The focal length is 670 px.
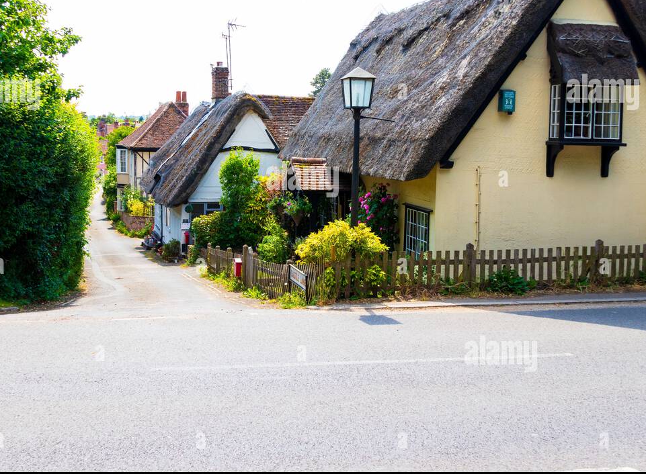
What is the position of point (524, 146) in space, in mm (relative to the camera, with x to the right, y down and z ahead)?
(4193, -1901, 13963)

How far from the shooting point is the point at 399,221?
1582cm

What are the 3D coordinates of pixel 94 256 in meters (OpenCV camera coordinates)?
(-11.76, 0.98, 34.03)

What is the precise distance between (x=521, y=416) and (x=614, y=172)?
983 centimetres

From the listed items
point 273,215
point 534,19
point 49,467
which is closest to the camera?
point 49,467

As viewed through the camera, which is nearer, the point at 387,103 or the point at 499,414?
the point at 499,414

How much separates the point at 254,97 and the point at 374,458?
1062 inches

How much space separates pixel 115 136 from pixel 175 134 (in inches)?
794

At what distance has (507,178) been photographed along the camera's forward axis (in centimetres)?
1390

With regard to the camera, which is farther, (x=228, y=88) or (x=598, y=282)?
(x=228, y=88)

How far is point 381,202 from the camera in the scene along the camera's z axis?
1596cm

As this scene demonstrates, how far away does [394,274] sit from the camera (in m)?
12.6

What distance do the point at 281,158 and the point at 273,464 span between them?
2004 cm

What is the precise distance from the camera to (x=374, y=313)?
1137 cm

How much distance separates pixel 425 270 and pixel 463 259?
82cm

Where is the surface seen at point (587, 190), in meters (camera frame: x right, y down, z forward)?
(5.65, -1.01, 14.45)

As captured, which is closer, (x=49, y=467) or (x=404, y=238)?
(x=49, y=467)

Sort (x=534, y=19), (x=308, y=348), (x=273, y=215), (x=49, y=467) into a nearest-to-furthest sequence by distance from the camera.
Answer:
1. (x=49, y=467)
2. (x=308, y=348)
3. (x=534, y=19)
4. (x=273, y=215)

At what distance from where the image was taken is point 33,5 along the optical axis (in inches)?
892

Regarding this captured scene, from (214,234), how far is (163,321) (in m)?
14.8

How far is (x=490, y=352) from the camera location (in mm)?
8619

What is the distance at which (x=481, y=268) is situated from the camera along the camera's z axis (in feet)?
42.5

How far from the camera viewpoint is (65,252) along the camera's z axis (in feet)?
54.4
